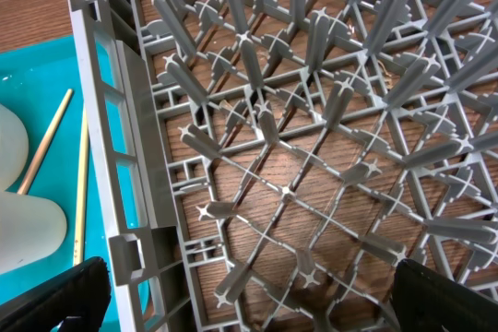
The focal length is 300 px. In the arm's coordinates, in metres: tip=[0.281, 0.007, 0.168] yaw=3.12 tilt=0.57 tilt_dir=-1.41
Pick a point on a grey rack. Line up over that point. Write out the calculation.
Grey rack: pixel (452, 63)
Where the gripper would land: (273, 229)
Error right in the picture ≈ 0.155 m
Error up in the picture ≈ 0.144 m
Picture right, in the arm's axes = (cos(yaw), sin(yaw)) = (cos(3.12), sin(3.12)) = (-1.000, 0.022)
Picture up, in the arm's axes = (-sin(yaw), cos(yaw)) = (-0.022, -1.000)
Move = error right · picture right + error up · picture up = 0.155 · (-1.000, 0.022) + 0.144 · (-0.022, -1.000) = (-0.158, -0.141) m
Target = tip + move = (0.281, 0.007) + (-0.158, -0.141) = (0.123, -0.134) m
Distance to move = √((-0.158)² + (-0.141)²) = 0.212 m
Lined up to begin with (within 0.02 m)? 0.212 ≥ 0.02, so no
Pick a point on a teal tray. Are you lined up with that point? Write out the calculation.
Teal tray: pixel (26, 77)
Where the gripper would land: (273, 229)
Error right in the picture ≈ -0.272 m
Error up in the picture ≈ 0.160 m
Picture right, in the arm's axes = (cos(yaw), sin(yaw)) = (cos(3.12), sin(3.12)) = (-1.000, 0.022)
Picture up, in the arm's axes = (-sin(yaw), cos(yaw)) = (-0.022, -1.000)
Move = error right · picture right + error up · picture up = -0.272 · (-1.000, 0.022) + 0.160 · (-0.022, -1.000) = (0.268, -0.166) m
Target = tip + move = (0.281, 0.007) + (0.268, -0.166) = (0.549, -0.159) m
Distance to move = √(0.268² + (-0.166)²) = 0.315 m
Lined up (within 0.02 m)? 0.315 ≥ 0.02, so no
